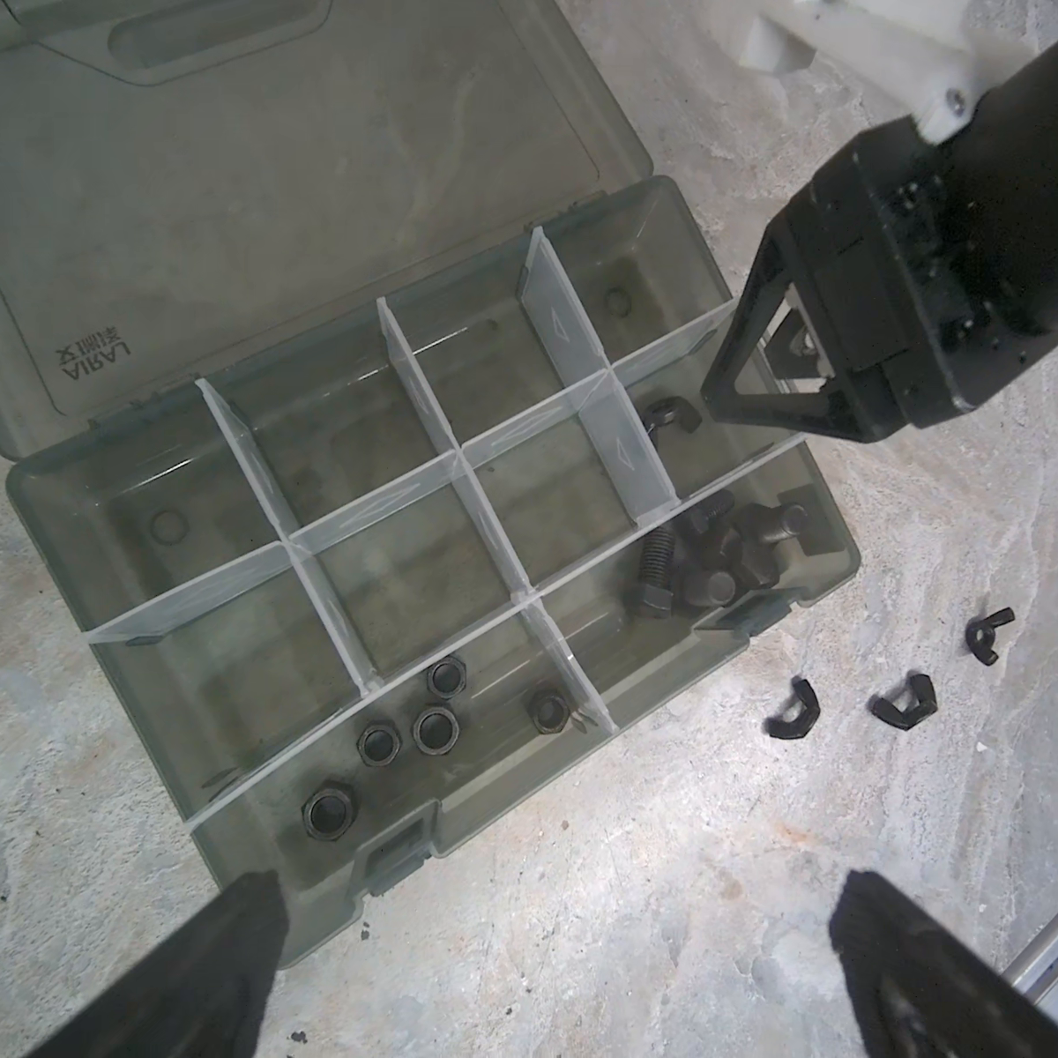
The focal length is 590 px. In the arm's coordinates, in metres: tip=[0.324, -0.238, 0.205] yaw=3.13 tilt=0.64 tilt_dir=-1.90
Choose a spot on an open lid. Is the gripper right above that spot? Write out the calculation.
Open lid: at (255, 201)
Going straight down, the gripper lands at: (476, 723)
Gap right in the image ≈ -0.108 m
Gap up in the image ≈ 0.230 m
Image right, in the arm's axes = (cos(yaw), sin(yaw)) = (cos(3.13), sin(3.13)) = (-1.000, 0.012)
Image up, in the arm's axes = (-sin(yaw), cos(yaw)) = (-0.012, -1.000)
Move = gap right × image right + gap up × image up = -0.108 × (-1.000, 0.012) + 0.230 × (-0.012, -1.000) = (0.105, -0.231) m
Target = tip + move = (0.324, -0.238) + (0.105, -0.231) = (0.429, -0.469) m
Length of the move = √(0.105² + (-0.231)²) = 0.254 m
Lined up (within 0.02 m)? 0.254 ≥ 0.02, so no
